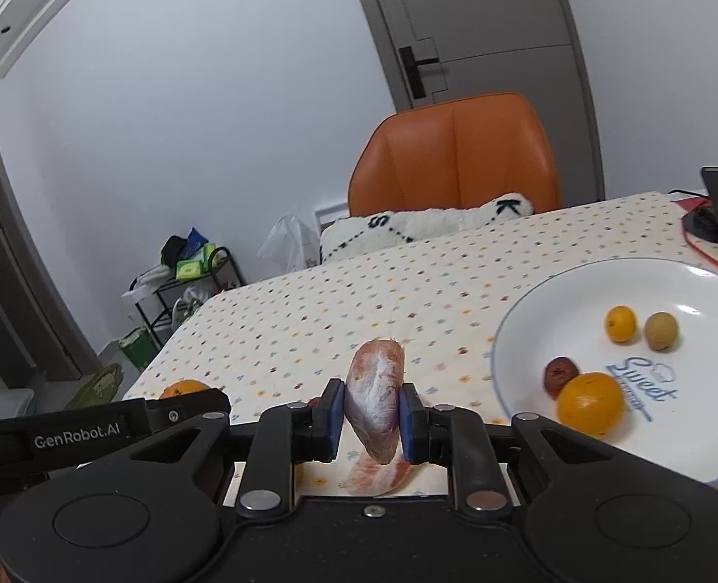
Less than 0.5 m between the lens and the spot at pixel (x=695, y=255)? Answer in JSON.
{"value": true}
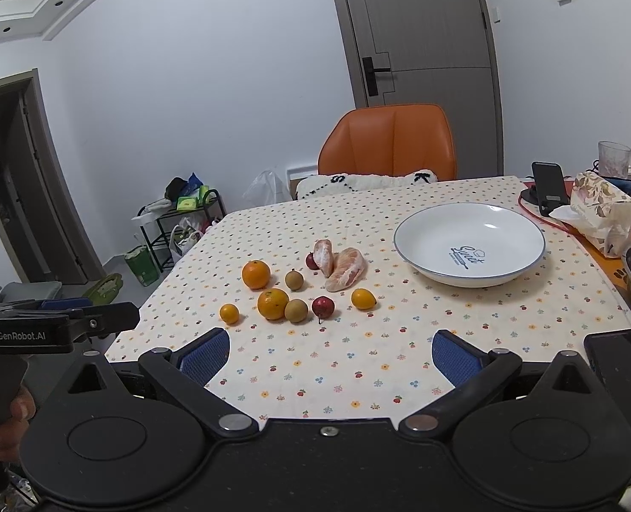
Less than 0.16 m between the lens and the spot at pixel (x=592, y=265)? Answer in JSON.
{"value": false}
